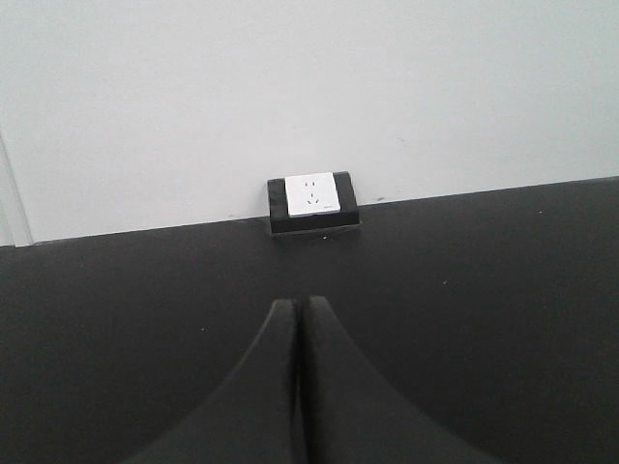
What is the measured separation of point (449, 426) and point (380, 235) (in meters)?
0.38

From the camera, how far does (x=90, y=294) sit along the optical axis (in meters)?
0.64

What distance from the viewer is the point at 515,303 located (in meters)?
0.53

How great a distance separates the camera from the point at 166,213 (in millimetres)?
837

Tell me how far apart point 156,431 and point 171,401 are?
0.03 metres

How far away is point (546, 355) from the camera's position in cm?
44.2

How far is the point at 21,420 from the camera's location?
42.3 cm

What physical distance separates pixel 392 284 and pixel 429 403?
0.20 m

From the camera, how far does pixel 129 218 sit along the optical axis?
83.4cm

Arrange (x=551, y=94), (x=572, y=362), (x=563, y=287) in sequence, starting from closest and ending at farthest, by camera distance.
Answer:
(x=572, y=362), (x=563, y=287), (x=551, y=94)

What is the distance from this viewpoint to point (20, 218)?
815mm

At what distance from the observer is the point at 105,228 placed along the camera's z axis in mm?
836

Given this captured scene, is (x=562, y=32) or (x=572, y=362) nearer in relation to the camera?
(x=572, y=362)

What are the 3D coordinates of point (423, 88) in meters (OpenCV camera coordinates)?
(0.204, -0.203, 0.796)

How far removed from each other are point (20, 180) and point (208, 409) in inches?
33.71

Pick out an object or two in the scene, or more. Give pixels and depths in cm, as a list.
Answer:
- socket (311, 202): 77.9 cm

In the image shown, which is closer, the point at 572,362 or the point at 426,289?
the point at 572,362

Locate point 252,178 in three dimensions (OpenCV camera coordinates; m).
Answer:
(-0.082, -0.057, 0.829)
